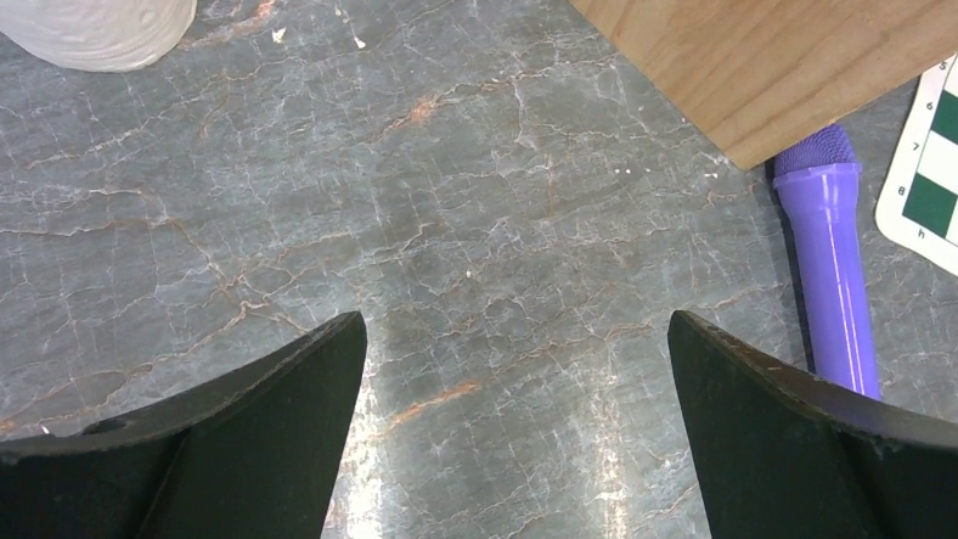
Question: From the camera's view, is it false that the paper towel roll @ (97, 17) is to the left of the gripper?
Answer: No

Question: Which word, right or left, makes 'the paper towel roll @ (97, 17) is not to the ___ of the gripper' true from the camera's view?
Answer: Right

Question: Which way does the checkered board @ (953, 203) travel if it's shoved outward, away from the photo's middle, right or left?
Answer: Right

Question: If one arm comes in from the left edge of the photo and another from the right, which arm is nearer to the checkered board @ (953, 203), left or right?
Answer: Right

